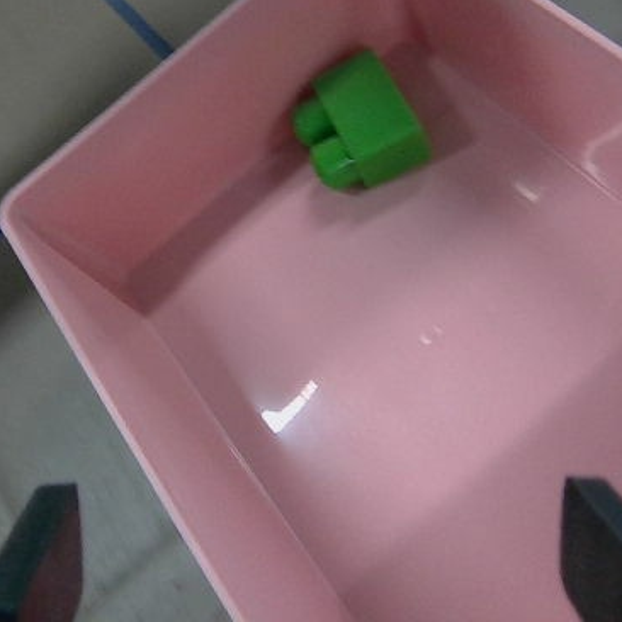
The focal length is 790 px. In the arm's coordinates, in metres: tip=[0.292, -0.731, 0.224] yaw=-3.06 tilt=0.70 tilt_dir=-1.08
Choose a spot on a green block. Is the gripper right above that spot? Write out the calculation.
Green block: pixel (362, 133)
Where the gripper would land: (455, 582)
Error right in the image ≈ -0.012 m
Error up in the image ≈ 0.210 m
Image right, in the arm's axes = (cos(yaw), sin(yaw)) = (cos(-3.06), sin(-3.06)) = (-0.997, -0.082)
Image up, in the arm's axes = (-sin(yaw), cos(yaw)) = (0.082, -0.997)
Move = error right × image right + error up × image up = -0.012 × (-0.997, -0.082) + 0.210 × (0.082, -0.997) = (0.029, -0.208) m
Goal = tip + move = (0.292, -0.731) + (0.029, -0.208) = (0.321, -0.939) m
Length of the move = √(0.029² + (-0.208)²) = 0.210 m
Lined up (within 0.02 m)? 0.210 ≥ 0.02, so no
